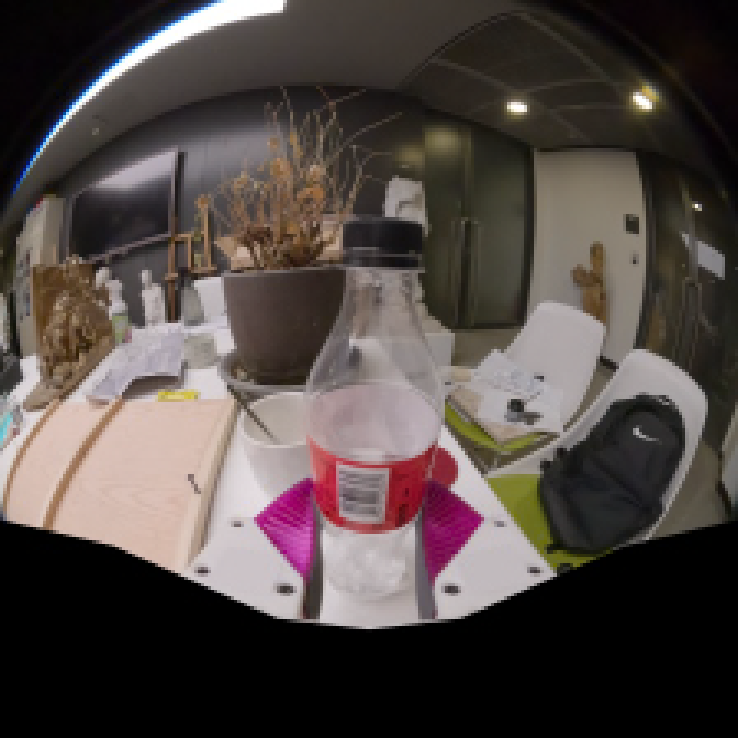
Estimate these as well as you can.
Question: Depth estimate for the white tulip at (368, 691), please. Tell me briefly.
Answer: I can't find the white tulip in this picture.

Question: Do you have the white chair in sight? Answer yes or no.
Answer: Yes

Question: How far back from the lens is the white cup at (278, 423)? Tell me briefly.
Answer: The z-distance from the camera to the white cup at (278, 423) is 294 mm.

